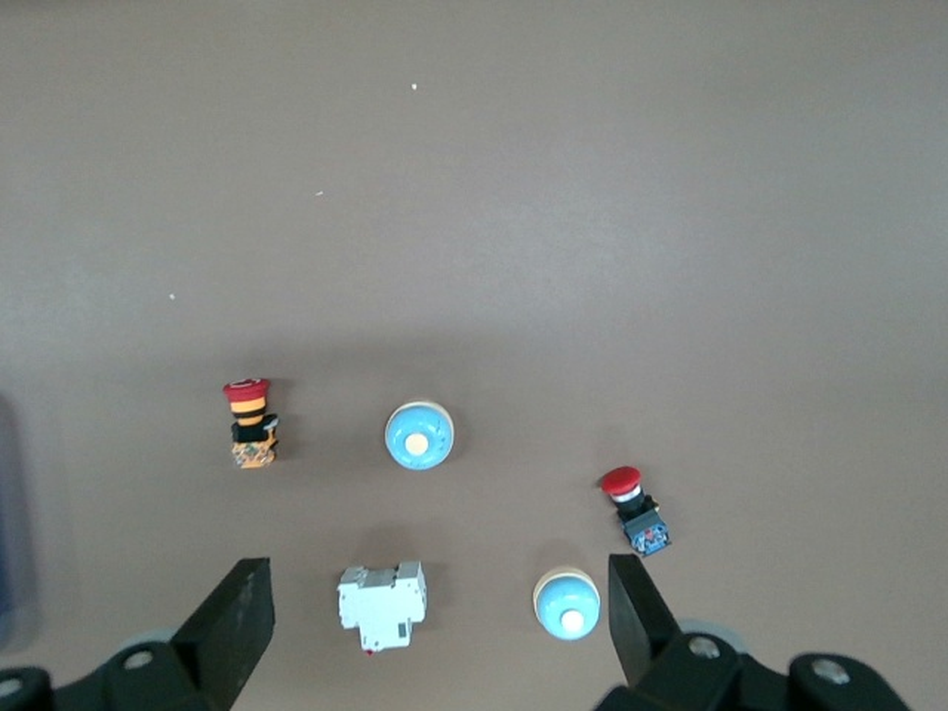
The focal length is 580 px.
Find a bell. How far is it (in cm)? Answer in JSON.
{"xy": [566, 605], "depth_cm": 53.3}
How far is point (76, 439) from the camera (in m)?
0.54
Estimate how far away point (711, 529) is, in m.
0.56
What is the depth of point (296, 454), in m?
0.55
